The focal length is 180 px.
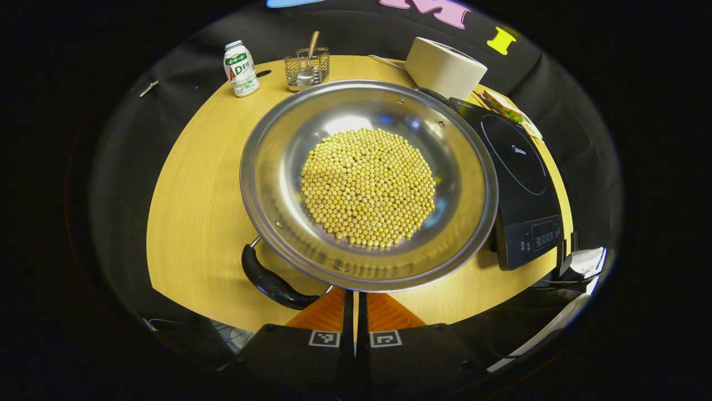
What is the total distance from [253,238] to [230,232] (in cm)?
3.8

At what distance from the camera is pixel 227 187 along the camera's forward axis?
0.207m

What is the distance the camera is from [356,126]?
21.8 cm

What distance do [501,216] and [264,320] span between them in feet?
1.077

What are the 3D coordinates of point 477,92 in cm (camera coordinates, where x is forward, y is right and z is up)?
(39.0, 40.6, 43.9)

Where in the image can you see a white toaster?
(445, 69)

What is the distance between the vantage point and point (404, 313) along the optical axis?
0.087 metres

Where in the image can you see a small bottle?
(241, 68)

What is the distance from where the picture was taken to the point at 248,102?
273 millimetres

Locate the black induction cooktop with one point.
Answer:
[517,184]

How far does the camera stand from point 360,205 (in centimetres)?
19.1

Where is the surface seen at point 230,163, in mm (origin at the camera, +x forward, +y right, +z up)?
(220, -200, 73)

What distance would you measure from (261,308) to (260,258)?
74 mm

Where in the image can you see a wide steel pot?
(278, 139)

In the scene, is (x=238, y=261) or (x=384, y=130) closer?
(x=238, y=261)

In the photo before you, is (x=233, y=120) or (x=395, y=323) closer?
(x=395, y=323)

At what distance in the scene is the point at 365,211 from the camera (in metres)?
0.189

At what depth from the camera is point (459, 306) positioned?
185 millimetres

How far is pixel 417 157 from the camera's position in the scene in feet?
0.714

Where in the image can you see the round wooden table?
(194,195)

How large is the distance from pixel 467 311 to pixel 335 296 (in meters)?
0.217

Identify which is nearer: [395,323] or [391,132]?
[395,323]

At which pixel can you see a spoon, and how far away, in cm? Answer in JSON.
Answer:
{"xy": [309, 72], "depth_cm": 24.8}
